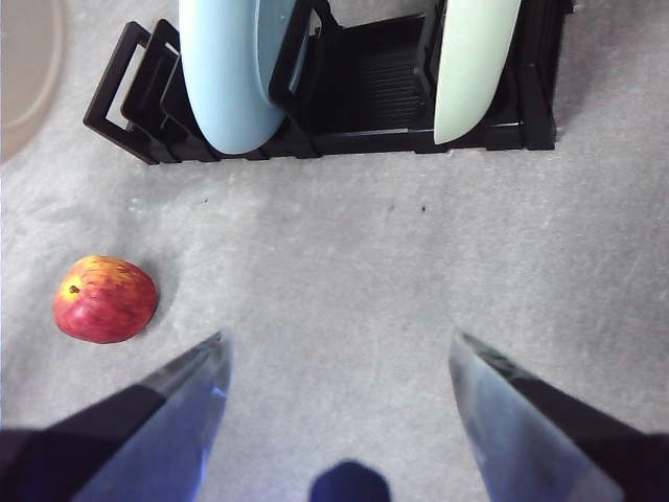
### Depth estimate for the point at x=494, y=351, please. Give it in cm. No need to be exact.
About 11 cm.

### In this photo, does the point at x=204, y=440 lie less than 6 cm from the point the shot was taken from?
Nope.

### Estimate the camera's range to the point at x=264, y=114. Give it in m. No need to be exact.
About 0.33 m.

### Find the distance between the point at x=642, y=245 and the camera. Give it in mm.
About 254 mm.

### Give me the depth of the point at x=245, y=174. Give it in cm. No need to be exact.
About 43 cm.

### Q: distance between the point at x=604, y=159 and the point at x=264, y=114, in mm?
About 221 mm.

